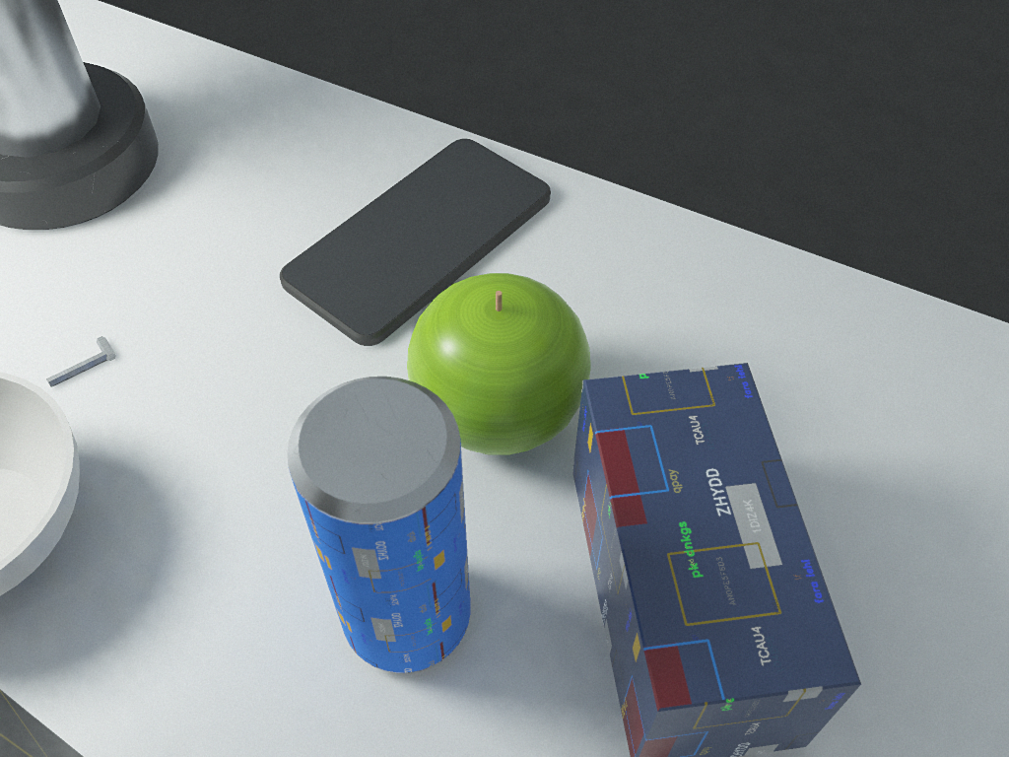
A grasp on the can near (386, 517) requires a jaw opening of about 5 cm.
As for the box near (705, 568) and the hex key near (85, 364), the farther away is the hex key.
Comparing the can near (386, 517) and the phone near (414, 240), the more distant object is the phone.
